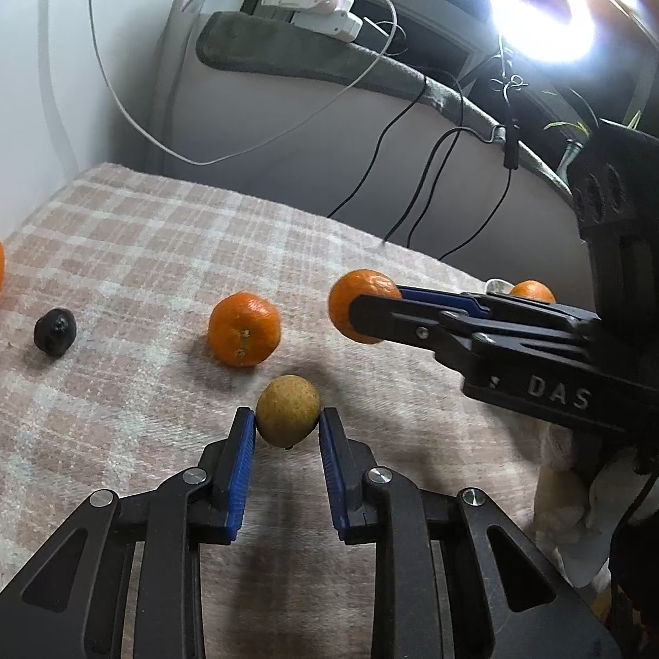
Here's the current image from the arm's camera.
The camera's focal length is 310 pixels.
Side to side, the width of the round brown fruit located at x=289, y=406 is about 25 millimeters.
The width across the tiny orange fruit located at x=244, y=335 works out to 35 millimeters.
The distance from the camera to the round brown fruit located at x=289, y=406 is 115 millimeters.
Going straight from the dark round fruit located at x=55, y=330 to the round brown fruit located at x=289, y=406 covers 117 millimeters.
